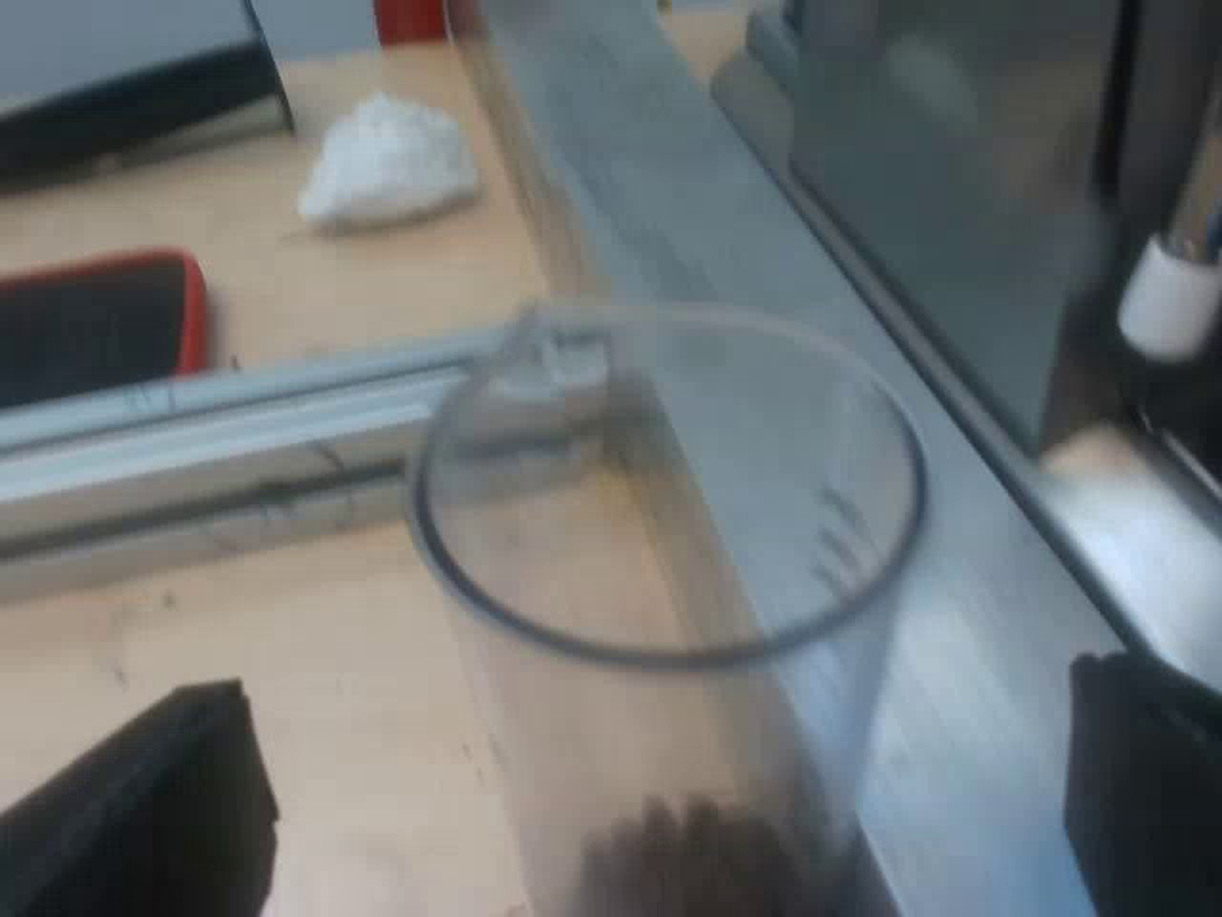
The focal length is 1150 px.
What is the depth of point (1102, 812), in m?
0.109
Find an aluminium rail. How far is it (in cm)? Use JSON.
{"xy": [212, 411], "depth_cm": 26.0}
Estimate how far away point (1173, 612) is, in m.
0.179
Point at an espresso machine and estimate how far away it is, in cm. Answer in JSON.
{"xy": [936, 211], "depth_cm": 22.6}
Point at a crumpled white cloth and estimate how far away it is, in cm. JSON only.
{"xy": [392, 163], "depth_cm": 35.2}
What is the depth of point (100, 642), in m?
0.248
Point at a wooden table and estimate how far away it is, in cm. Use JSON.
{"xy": [249, 650], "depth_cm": 24.5}
